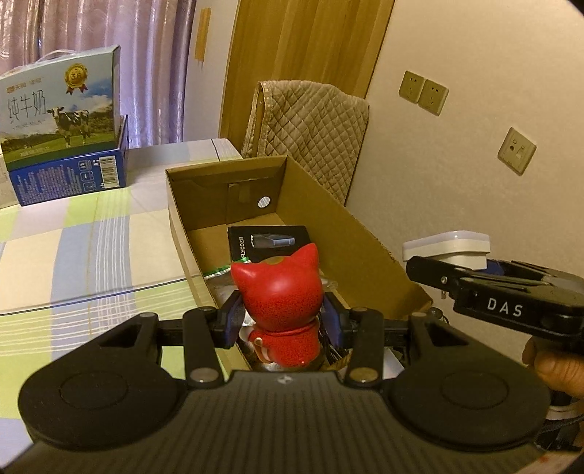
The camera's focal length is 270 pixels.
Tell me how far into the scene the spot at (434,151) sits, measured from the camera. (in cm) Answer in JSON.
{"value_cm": 65.9}
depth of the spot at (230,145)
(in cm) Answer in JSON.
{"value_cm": 71.2}
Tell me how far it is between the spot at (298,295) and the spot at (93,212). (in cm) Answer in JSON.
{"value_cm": 48.2}
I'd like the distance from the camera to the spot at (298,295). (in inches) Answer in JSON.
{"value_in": 4.9}
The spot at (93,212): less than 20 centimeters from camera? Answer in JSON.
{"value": false}
